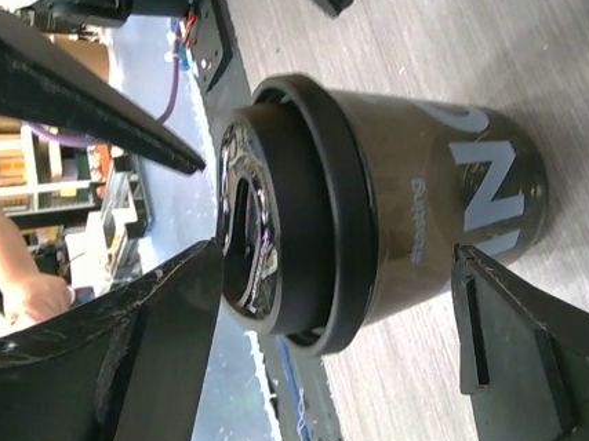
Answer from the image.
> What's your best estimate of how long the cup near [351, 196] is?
~11.1 cm
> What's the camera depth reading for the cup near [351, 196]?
~14.0 cm
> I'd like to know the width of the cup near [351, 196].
~7.4 cm
